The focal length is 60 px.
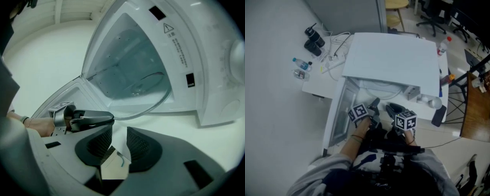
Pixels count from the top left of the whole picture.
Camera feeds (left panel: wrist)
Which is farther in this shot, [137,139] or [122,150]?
[122,150]

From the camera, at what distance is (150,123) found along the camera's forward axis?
15.4 cm

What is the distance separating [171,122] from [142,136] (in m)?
0.103

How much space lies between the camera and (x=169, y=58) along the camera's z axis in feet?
0.205

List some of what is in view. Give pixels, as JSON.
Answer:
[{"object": "turntable plate", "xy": [133, 95]}]

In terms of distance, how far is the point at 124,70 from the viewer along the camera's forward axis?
41.4cm

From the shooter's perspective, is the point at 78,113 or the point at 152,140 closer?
the point at 152,140

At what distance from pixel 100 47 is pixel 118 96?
254 mm

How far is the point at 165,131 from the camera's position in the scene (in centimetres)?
11.3

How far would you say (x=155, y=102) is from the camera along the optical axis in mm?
135

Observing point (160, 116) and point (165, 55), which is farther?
point (160, 116)

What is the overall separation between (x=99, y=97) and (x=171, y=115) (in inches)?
11.55

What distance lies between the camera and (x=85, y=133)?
0.217 feet

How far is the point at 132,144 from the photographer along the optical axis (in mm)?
90

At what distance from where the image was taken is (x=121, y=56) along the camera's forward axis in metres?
0.321

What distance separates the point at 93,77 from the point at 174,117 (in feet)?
1.153

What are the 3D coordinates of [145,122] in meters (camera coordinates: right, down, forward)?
(0.066, 0.071, 0.168)

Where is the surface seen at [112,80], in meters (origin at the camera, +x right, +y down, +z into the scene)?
(-0.063, -0.109, 0.369)
